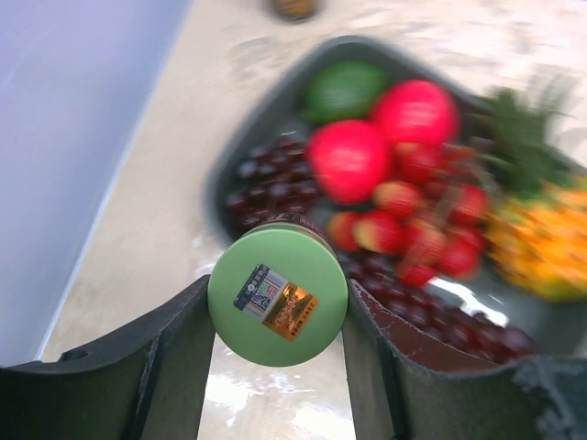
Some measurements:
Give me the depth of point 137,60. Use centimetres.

41.0 cm

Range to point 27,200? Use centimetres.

31.7 cm

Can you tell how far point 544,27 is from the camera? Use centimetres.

42.7 cm

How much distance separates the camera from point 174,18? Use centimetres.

43.9 cm

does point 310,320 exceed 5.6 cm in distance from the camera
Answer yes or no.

Yes

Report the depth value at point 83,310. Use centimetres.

35.7 cm

